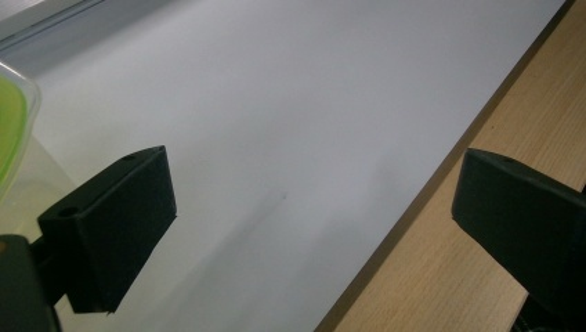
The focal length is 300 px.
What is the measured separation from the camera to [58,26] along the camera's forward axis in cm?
20.3

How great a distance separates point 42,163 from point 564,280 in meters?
0.20

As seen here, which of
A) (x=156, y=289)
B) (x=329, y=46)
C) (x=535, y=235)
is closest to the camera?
(x=535, y=235)

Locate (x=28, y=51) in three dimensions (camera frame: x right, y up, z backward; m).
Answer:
(-0.169, 0.073, -0.190)

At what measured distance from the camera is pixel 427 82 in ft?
0.57

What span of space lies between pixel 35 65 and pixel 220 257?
17.5 cm

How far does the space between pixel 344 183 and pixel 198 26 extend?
148 mm

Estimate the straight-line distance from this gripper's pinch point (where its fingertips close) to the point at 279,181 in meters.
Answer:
0.03

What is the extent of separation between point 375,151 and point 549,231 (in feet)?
0.29

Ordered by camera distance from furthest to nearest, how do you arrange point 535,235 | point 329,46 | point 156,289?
point 329,46, point 156,289, point 535,235

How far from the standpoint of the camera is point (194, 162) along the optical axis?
0.15 metres

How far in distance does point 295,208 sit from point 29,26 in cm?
21.1

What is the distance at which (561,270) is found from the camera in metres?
0.06

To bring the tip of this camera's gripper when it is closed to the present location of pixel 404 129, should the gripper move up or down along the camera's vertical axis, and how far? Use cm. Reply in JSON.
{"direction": "up", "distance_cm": 2.7}

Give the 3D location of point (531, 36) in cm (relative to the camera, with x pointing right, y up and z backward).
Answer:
(15.5, 8.4, -19.3)

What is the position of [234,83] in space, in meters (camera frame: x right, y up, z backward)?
(-0.034, 0.048, -0.174)

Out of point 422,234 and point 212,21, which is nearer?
point 422,234

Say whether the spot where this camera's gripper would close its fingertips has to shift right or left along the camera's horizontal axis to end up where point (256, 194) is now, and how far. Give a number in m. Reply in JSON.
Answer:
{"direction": "left", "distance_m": 0.026}

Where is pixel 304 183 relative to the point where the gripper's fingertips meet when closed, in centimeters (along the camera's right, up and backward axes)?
(-0.4, -0.1, -2.7)

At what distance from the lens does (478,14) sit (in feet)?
0.68

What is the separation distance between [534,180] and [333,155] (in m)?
0.09

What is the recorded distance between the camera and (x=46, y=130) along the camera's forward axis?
159mm

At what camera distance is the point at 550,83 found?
0.638ft

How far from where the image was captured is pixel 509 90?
0.627ft

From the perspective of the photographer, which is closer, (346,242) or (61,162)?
(346,242)

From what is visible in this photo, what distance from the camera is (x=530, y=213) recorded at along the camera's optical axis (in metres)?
0.07
